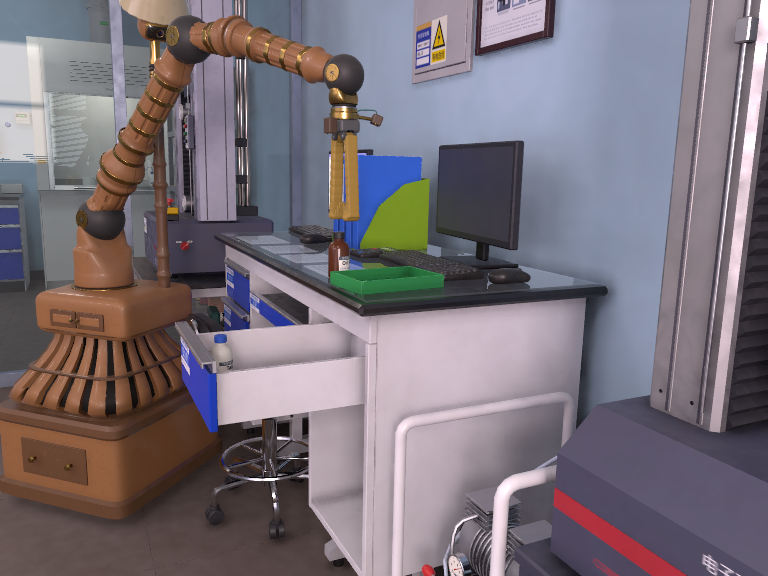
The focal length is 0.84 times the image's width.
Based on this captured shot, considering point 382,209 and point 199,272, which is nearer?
point 382,209

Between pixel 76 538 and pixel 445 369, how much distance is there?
1.308 m

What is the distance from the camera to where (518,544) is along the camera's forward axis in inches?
47.46

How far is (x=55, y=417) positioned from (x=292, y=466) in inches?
33.62

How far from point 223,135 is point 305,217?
3.375 feet

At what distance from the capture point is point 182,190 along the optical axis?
124.57 inches

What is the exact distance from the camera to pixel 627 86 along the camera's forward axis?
1.523 m

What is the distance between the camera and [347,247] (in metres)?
1.581

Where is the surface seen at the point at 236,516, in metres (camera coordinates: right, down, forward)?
(-0.478, 0.741, 2.093)

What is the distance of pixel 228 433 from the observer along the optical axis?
8.988ft

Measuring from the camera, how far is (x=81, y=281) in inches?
82.32

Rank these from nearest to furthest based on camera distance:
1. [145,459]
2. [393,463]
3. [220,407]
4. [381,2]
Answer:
1. [220,407]
2. [393,463]
3. [145,459]
4. [381,2]

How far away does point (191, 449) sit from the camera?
2.300 m

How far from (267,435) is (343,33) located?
1.931 metres

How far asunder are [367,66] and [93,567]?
215.2cm

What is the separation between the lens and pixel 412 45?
2444mm

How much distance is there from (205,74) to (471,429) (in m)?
1.894

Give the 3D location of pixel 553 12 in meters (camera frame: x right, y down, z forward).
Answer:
(0.453, -0.737, 1.726)

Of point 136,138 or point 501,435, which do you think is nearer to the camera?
point 501,435

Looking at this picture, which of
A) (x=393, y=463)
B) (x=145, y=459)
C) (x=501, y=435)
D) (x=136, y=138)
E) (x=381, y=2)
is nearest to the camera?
(x=393, y=463)

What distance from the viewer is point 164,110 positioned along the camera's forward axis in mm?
1884

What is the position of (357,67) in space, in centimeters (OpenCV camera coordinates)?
(-6.1, -50.6, 148.1)

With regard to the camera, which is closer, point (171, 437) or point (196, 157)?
point (171, 437)
